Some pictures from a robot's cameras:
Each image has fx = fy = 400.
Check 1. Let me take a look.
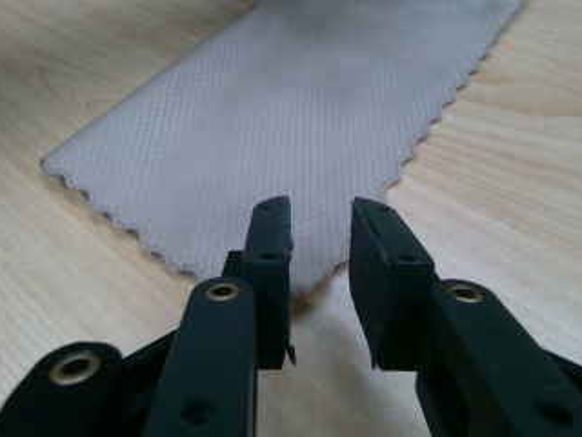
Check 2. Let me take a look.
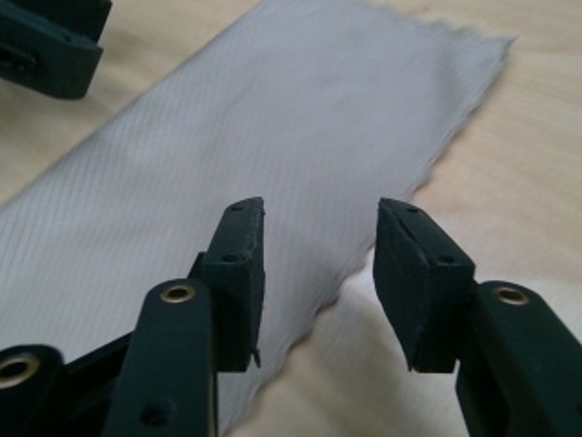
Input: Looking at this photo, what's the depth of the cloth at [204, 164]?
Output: 15.5 centimeters.
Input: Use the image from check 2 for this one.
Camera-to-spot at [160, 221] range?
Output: 14.3 centimeters.
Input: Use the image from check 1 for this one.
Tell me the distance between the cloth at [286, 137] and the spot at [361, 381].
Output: 10.2 centimeters.
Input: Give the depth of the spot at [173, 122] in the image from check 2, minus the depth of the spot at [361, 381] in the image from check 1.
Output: 5.8 centimeters.
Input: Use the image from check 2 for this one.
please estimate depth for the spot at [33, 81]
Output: 13.7 centimeters.
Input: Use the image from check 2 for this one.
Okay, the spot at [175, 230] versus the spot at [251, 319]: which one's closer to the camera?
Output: The spot at [251, 319].
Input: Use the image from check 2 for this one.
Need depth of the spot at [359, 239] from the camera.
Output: 13.1 centimeters.
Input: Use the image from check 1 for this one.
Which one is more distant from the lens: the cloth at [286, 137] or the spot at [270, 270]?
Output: The cloth at [286, 137].
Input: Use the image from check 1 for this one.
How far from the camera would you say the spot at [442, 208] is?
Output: 14.5 centimeters.
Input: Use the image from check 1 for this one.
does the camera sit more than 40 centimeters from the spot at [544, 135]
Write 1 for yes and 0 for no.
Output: 0
